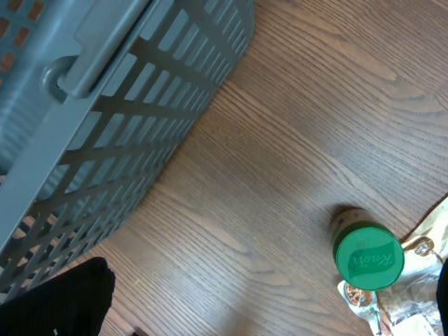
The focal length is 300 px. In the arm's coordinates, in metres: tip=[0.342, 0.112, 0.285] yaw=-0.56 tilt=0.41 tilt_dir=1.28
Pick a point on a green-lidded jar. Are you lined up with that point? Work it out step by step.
Green-lidded jar: pixel (368, 248)
Where the gripper would land: (285, 180)
Offset right in the picture ≈ 0.085 m
Offset up in the picture ≈ -0.058 m
Picture right, in the arm's axes = (cos(yaw), sin(yaw)) = (cos(-0.56), sin(-0.56)) = (0.847, -0.531)
Picture up, in the arm's axes = (-sin(yaw), cos(yaw)) = (0.531, 0.847)
Move = offset right × picture right + offset up × picture up = 0.085 × (0.847, -0.531) + (-0.058) × (0.531, 0.847) = (0.041, -0.094) m
New position = tip + move = (0.342, 0.112) + (0.041, -0.094) = (0.383, 0.018) m
Distance to move = √(0.041² + (-0.094)²) = 0.103 m
Lined up (within 0.02 m)? 0.103 ≥ 0.02, so no
